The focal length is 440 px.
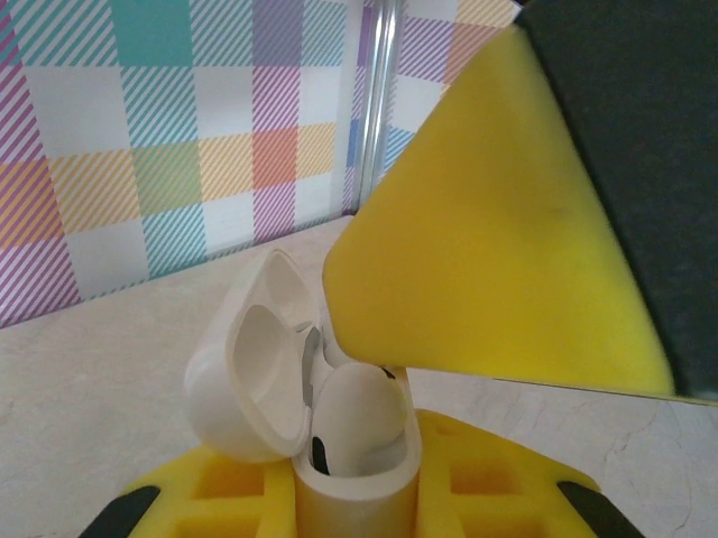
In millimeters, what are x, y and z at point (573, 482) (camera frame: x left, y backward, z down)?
(-31, -61, 30)

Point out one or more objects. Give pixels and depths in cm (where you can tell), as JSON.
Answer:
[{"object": "case", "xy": [241, 370]}, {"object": "white earbud", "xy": [357, 409], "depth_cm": 6.6}]

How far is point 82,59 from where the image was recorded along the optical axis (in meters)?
0.445

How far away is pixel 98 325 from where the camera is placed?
0.486m

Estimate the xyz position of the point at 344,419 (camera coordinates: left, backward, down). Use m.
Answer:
(0.001, -0.066, 0.022)

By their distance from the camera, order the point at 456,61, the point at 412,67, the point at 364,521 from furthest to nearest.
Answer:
the point at 412,67 > the point at 456,61 > the point at 364,521

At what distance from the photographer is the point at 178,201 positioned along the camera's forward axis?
58.8 cm

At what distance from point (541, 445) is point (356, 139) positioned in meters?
0.595

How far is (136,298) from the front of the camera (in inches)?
21.18

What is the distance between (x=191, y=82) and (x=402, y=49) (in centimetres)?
37.5

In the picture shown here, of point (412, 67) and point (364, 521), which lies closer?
point (364, 521)

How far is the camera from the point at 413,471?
2.49 inches

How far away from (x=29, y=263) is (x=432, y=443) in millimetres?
550

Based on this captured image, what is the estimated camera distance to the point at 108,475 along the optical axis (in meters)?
0.338

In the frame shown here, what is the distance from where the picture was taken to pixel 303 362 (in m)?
0.082

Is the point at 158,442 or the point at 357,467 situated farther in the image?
the point at 158,442

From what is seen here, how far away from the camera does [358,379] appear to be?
67 mm

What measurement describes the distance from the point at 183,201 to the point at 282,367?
1.877ft
